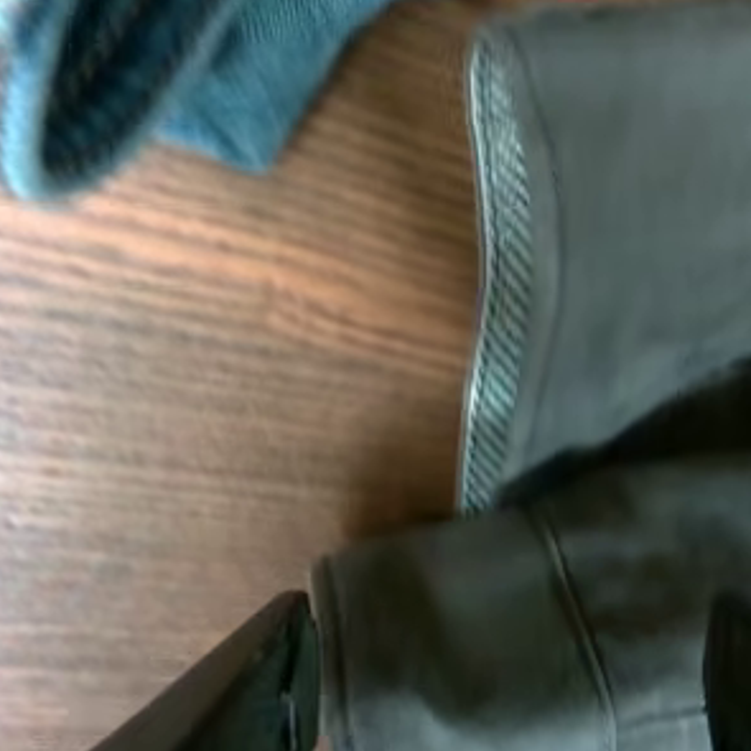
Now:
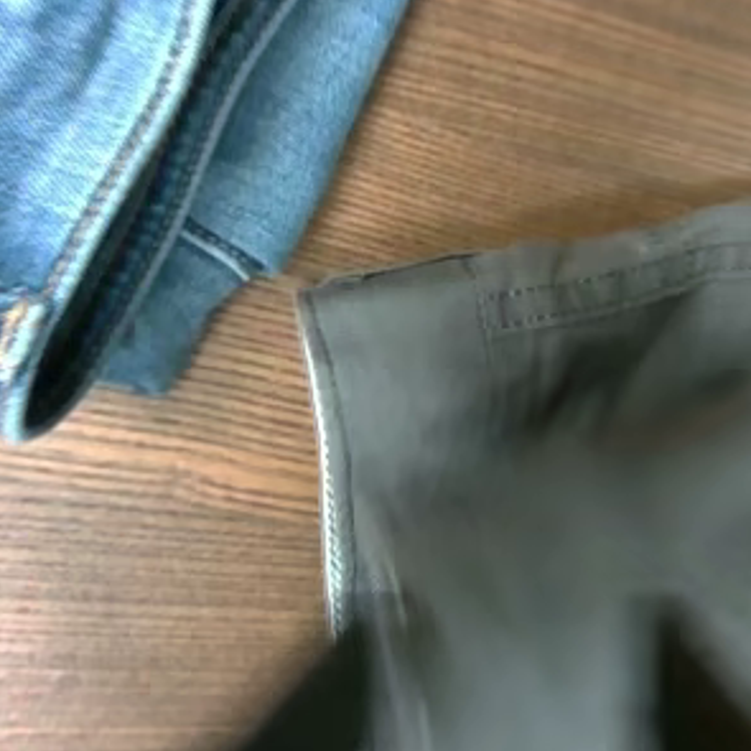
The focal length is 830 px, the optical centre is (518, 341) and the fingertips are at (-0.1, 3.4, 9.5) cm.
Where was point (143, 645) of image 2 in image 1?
[217, 529]
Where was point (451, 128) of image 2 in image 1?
out of view
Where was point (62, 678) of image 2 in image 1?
[105, 565]
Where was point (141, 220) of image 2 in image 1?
out of view
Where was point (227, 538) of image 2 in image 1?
[339, 394]
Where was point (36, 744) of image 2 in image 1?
[72, 647]
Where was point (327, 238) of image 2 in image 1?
out of view
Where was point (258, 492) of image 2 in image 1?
[386, 332]
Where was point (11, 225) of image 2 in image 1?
out of view
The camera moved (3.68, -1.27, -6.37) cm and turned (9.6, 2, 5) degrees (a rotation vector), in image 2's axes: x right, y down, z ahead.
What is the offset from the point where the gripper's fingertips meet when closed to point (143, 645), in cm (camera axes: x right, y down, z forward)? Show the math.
Match in image 1: (217, 529)
Lens distortion: small
With the camera's turn undone = (217, 529) rotated by (-9.6, -2, -5) degrees = (190, 716)
Shift in y = 716 - 645 = 71 px
Pixels from centre = 716 - 341 = 375 px
Depth = (focal length * move down - pixels from centre * move ahead) / shift = (830 * (-1.27) - 375 * (-6.37)) / 71 = (-1054.1 - (-2388.75)) / 71 = 1334.65 / 71 = 18.8 cm
Right of the camera = (x - centre x) * depth / focal length = (143 - 518) * 18.8 / 830 = -8.5 cm
Down from the camera = (y - centre y) * depth / focal length = (645 - 341) * 18.8 / 830 = 6.9 cm
Offset = (right, down, depth) - fingertips = (-8.5, 6.9, 18.8) - (-0.1, 3.4, 9.5) = (-8.4, 3.5, 9.3) cm
Between the fingers? no
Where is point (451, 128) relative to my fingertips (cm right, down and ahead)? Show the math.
Match in image 1: out of view, so can't triangulate
Depth by eye ≈ 19.8 cm
Right of the camera = (x - centre x) * depth / focal length = (451 - 518) * 19.8 / 830 = -1.6 cm
Down from the camera = (y - centre y) * depth / focal length = (128 - 341) * 19.8 / 830 = -5.1 cm
Offset = (right, down, depth) - fingertips = (-1.6, -5.1, 19.8) - (-0.1, 3.4, 9.5) = (-1.5, -8.5, 10.3) cm
Between the fingers? no
